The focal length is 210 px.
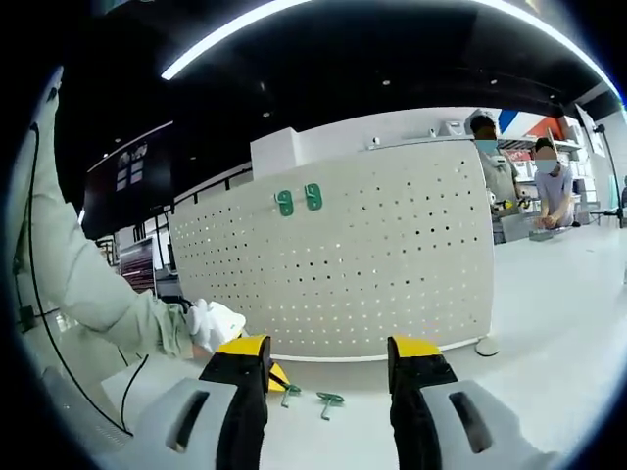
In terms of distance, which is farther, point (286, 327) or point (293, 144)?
point (293, 144)

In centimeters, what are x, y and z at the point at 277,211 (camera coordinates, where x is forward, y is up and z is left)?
(35.5, 5.2, 8.0)

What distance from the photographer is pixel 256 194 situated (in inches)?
14.30

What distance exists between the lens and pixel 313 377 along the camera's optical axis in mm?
317

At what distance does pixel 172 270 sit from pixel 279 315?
2.959 meters

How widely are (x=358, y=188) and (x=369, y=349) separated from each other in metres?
0.286

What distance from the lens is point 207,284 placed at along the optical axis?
42.6 cm

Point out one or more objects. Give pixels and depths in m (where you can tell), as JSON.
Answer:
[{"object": "counter", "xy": [544, 294]}, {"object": "pegboard", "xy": [392, 255], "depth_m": 0.315}]

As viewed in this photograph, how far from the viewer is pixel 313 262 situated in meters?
0.349

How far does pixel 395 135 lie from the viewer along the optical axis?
2460 mm

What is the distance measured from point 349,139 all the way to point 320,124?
1.781 ft

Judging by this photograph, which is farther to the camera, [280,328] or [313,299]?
[280,328]

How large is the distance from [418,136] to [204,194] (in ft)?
13.856

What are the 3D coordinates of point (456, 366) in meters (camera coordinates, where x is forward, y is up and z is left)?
(0.248, -0.212, -0.223)

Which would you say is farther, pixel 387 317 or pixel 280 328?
pixel 280 328

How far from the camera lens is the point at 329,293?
0.348 meters

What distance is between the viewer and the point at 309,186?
33.5 cm

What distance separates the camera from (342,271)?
33.8cm
